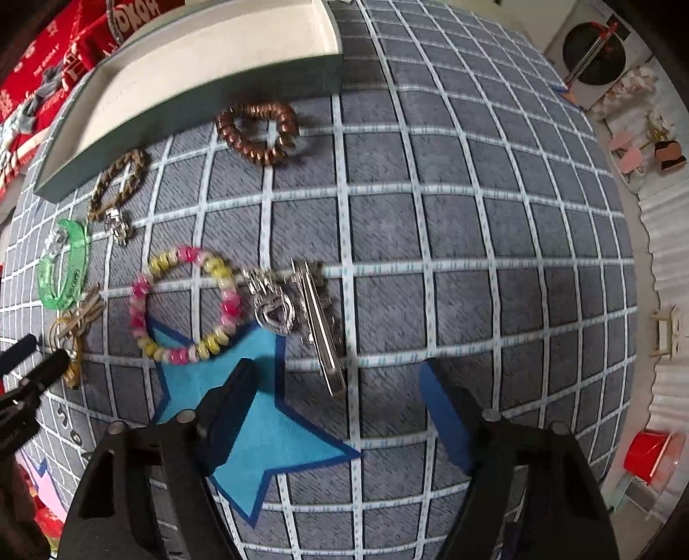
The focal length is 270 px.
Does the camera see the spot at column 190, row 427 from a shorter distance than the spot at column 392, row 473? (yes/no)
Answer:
yes
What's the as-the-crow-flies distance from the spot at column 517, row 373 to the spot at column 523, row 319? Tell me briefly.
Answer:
Around 3.1 centimeters, point to point.
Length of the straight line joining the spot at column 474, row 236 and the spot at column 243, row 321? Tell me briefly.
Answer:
Roughly 12.7 centimeters in a straight line.
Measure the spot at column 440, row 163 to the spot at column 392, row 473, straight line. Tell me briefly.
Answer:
I get 17.2 centimeters.
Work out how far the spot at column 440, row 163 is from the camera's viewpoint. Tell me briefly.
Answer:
Somewhere near 13.1 centimeters.
